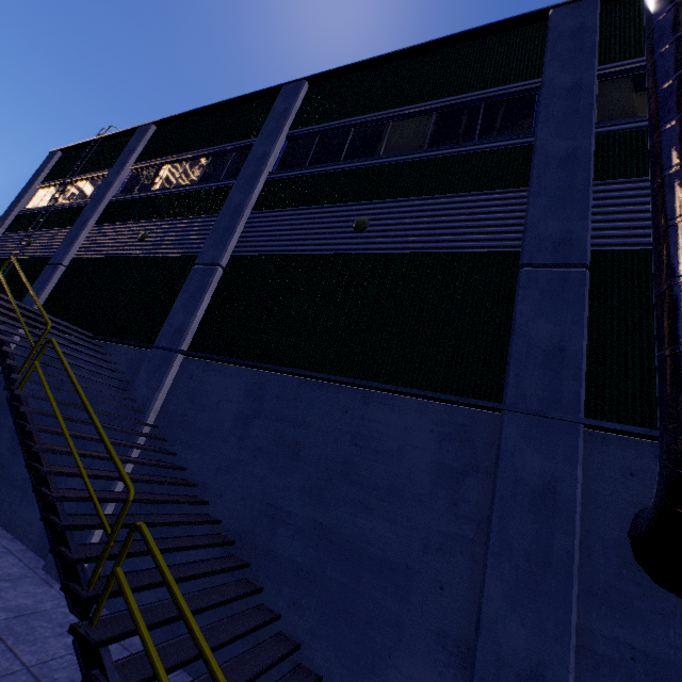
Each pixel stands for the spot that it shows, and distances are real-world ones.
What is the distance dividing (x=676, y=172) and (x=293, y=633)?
26.4 ft

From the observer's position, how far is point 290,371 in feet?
21.6

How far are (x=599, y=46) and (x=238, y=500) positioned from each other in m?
12.0

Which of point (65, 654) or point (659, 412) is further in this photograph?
point (65, 654)

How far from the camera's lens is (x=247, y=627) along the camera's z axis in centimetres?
450

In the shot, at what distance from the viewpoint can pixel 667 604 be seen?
147 inches

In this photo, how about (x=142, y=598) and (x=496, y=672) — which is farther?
(x=142, y=598)

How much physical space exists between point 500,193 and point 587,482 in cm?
534

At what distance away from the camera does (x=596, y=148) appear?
6.42 meters

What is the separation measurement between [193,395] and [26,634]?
4.28 meters

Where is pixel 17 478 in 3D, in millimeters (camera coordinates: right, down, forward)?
(-8240, 3516, 8688)

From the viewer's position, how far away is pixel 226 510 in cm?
615

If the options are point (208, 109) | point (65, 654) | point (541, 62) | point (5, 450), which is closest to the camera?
point (65, 654)

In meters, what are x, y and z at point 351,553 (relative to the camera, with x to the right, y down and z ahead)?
(0.15, 3.18, 5.11)

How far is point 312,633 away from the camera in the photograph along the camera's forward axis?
4859 mm

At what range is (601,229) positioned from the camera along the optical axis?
574cm

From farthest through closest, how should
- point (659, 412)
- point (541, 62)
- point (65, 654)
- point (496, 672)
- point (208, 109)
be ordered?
point (208, 109) > point (541, 62) > point (65, 654) > point (496, 672) > point (659, 412)

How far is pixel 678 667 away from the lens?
11.6 feet

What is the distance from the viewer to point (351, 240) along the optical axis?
7809 millimetres

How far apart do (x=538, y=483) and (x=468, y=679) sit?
8.05ft

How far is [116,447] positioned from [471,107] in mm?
11508

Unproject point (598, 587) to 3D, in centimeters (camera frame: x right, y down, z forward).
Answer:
(300, 288, 398)

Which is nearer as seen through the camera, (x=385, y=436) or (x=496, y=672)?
(x=496, y=672)
